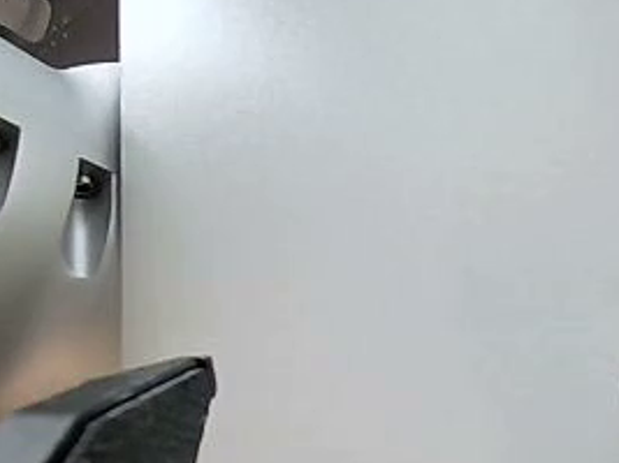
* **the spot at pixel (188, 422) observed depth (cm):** 9.3
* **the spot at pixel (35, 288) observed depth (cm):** 19.7
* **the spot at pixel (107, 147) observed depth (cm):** 21.7
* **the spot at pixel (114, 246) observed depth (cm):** 20.8
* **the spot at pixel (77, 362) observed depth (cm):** 20.4
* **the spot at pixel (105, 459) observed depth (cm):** 7.3
